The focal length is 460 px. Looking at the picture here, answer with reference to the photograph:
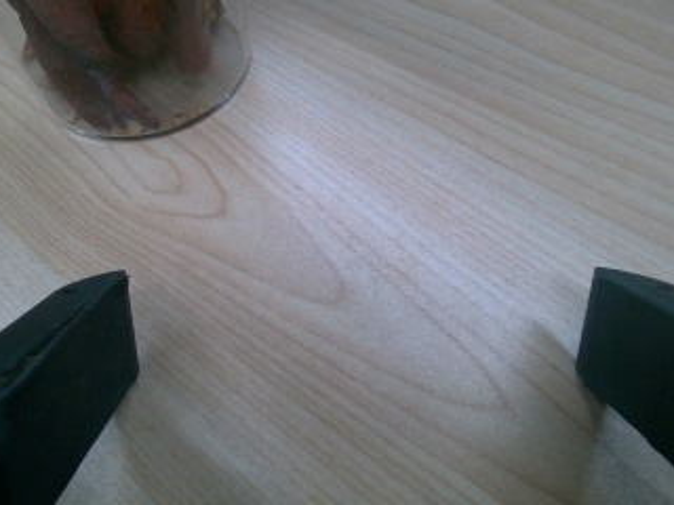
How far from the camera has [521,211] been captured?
0.377 feet

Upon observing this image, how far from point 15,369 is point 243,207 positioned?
0.067 metres

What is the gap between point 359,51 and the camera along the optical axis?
13.8 centimetres

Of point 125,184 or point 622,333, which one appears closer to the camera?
point 622,333

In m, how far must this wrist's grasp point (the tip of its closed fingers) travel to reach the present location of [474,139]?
0.052

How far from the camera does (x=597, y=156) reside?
12.3 cm

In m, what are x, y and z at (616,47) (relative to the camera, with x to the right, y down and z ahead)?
(0.085, -0.062, 0.143)

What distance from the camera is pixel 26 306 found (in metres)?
0.097

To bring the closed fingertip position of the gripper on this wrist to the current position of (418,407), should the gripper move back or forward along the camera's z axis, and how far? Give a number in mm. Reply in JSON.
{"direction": "back", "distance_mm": 20}

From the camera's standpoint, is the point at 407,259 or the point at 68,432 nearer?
the point at 68,432

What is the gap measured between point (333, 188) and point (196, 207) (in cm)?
3.4

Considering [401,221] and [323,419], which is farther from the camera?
[401,221]

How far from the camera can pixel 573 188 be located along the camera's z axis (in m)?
0.119

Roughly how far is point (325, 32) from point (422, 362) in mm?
104

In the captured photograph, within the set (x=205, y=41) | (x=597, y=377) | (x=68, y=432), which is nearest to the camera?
(x=68, y=432)

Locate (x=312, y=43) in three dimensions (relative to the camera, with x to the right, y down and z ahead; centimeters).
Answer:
(-0.8, -6.4, 13.9)

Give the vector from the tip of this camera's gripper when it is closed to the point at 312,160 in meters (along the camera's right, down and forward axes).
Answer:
(-0.009, -0.030, 0.006)

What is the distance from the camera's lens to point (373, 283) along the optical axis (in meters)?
0.104

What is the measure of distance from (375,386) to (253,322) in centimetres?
2.9

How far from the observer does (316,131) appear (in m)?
0.124

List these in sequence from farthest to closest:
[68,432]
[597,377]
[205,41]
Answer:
[205,41]
[597,377]
[68,432]

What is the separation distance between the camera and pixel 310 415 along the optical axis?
0.091 metres

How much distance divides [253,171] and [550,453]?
9.1 centimetres

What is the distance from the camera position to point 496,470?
3.47 inches

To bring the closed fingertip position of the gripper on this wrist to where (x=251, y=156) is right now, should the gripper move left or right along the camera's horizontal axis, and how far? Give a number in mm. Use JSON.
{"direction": "left", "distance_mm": 25}

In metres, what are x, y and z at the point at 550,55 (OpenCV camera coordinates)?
(0.064, -0.059, 0.140)

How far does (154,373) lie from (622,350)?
8.6cm
